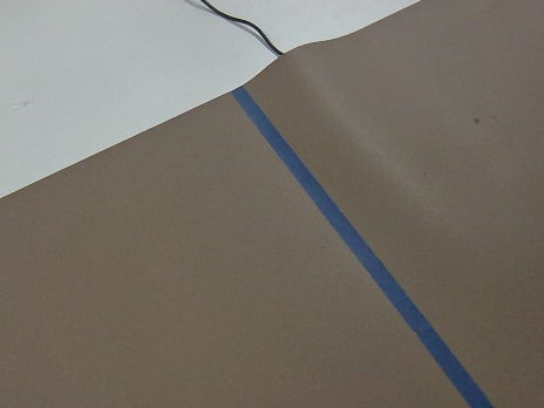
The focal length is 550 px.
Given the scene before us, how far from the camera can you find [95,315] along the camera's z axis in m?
0.316

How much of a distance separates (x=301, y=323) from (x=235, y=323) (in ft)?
0.125

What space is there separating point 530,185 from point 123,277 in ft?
0.844

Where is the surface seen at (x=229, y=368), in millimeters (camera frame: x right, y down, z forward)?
(-23, 91, 296)

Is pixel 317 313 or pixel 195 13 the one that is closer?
pixel 317 313

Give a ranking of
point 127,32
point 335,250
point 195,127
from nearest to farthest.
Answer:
point 335,250 → point 195,127 → point 127,32

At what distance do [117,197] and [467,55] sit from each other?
27.0 centimetres

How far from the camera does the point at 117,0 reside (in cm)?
63.6

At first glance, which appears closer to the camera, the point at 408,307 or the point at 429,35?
the point at 408,307

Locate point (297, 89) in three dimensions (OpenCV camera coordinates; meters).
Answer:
(0.018, -0.083, 0.399)

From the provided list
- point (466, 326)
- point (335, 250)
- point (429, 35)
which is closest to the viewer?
point (466, 326)

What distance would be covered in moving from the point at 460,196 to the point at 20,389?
28.4 cm

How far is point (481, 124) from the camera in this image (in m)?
0.376

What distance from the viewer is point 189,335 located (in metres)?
0.307

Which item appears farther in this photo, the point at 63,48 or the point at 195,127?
the point at 63,48

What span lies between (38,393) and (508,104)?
1.147ft

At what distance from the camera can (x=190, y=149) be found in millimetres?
377

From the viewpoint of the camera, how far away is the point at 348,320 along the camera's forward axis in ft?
1.009

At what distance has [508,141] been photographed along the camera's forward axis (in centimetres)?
36.8

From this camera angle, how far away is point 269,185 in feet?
1.175

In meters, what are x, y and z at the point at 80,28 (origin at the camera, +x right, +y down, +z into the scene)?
(-0.217, -0.199, 0.611)

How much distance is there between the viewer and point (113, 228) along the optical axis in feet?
1.139

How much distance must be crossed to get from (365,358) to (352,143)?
14.6 centimetres
